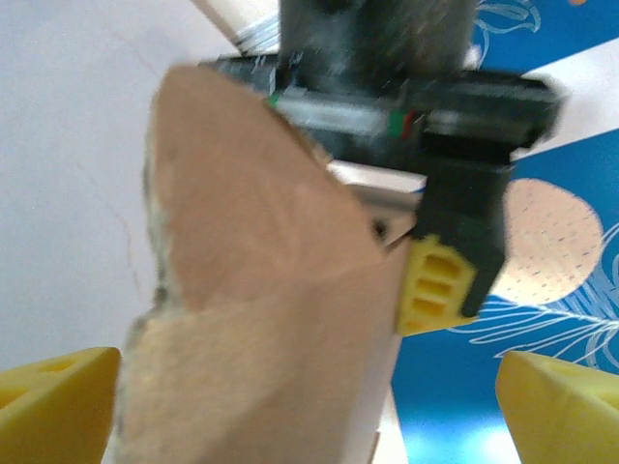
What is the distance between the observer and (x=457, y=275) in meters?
0.112

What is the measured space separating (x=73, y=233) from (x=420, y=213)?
29.9 centimetres

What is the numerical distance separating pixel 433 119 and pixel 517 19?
64.8 cm

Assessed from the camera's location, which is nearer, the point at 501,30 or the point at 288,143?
the point at 288,143

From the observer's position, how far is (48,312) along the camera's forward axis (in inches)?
10.64

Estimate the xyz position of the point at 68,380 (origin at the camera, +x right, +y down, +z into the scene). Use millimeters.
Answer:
(-47, 29, 74)

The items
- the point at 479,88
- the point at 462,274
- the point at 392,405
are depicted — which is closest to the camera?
the point at 479,88

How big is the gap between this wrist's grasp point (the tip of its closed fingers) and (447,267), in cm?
5.0

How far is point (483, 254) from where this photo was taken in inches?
4.03

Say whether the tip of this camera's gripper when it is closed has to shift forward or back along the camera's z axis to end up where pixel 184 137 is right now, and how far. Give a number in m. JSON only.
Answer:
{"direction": "back", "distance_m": 0.046}

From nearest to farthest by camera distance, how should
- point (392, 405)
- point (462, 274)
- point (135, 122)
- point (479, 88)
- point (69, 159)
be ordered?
point (479, 88), point (462, 274), point (69, 159), point (135, 122), point (392, 405)

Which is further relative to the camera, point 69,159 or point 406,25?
point 69,159

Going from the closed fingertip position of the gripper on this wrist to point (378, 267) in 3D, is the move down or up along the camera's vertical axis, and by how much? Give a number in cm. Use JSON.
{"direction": "up", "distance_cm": 2.7}

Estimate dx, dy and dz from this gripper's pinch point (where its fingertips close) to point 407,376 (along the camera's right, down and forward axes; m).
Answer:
(0.144, 0.176, 0.455)

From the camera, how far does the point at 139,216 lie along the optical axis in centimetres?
37.5

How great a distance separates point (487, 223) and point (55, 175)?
0.328 meters

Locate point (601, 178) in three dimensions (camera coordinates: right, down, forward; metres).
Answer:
(0.393, -0.072, 0.504)

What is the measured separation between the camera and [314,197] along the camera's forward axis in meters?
0.061

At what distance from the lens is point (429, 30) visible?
0.092 meters

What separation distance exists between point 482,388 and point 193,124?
0.571 metres

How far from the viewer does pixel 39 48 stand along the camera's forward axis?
323 millimetres

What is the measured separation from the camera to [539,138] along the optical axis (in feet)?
0.277

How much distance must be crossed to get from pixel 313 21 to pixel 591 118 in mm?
587

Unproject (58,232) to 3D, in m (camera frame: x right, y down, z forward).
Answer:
(-0.194, 0.000, 0.293)

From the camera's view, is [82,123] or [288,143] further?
[82,123]

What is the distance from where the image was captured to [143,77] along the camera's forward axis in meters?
0.438

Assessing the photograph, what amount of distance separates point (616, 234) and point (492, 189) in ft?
1.745
